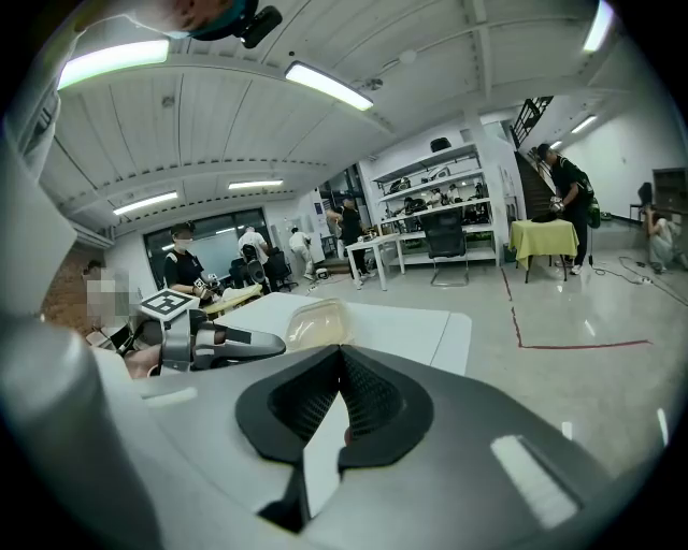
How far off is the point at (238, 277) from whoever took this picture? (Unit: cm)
332.5 centimeters
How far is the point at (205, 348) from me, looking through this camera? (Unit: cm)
15.1 centimeters
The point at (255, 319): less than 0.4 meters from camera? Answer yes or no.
no
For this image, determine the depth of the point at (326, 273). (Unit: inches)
163.3 inches
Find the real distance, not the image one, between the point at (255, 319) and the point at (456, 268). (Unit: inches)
112.8 inches
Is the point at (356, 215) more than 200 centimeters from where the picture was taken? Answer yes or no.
yes
